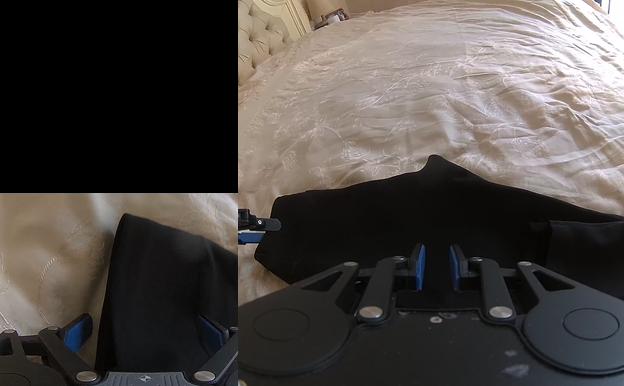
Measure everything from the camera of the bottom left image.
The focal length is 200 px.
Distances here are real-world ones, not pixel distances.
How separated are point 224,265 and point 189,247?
0.161 feet

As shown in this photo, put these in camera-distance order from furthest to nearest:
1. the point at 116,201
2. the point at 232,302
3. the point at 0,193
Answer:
1. the point at 232,302
2. the point at 116,201
3. the point at 0,193

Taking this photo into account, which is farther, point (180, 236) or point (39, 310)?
point (180, 236)

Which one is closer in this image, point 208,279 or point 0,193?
point 0,193

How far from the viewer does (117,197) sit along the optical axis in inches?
6.36

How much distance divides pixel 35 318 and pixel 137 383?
0.303 ft

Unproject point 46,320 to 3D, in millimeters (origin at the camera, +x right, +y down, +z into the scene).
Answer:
(-51, 22, 131)

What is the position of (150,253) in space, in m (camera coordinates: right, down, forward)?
(0.024, -0.028, 0.152)

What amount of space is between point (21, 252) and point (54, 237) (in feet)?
0.092

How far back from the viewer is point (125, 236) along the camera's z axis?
0.149 m

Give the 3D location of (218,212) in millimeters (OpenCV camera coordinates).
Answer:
(115, -90, 201)

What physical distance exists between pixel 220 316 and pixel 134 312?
0.093 m

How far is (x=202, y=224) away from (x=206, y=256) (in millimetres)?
40

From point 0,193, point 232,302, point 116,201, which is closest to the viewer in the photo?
point 0,193

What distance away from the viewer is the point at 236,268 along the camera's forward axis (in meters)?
0.184

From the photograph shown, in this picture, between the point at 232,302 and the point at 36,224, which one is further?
the point at 232,302

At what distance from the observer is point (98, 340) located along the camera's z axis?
0.449ft

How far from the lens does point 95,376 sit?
0.065 meters

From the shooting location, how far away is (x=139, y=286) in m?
0.149

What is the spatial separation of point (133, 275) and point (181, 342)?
7.0cm

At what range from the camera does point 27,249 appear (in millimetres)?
133

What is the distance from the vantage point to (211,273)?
0.582ft

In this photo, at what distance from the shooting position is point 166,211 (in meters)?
0.177
